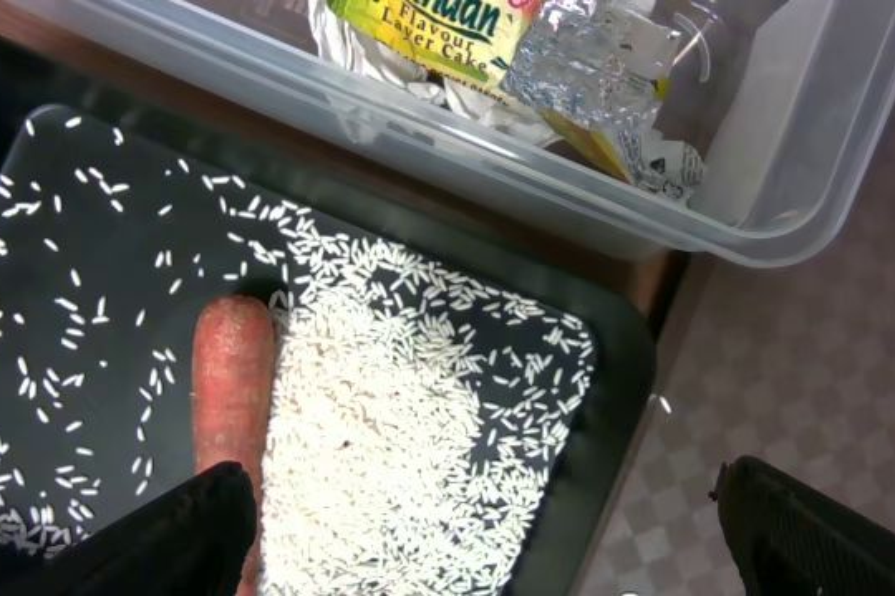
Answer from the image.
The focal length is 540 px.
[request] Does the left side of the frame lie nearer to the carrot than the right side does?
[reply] yes
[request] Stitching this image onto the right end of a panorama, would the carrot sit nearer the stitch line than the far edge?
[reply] yes
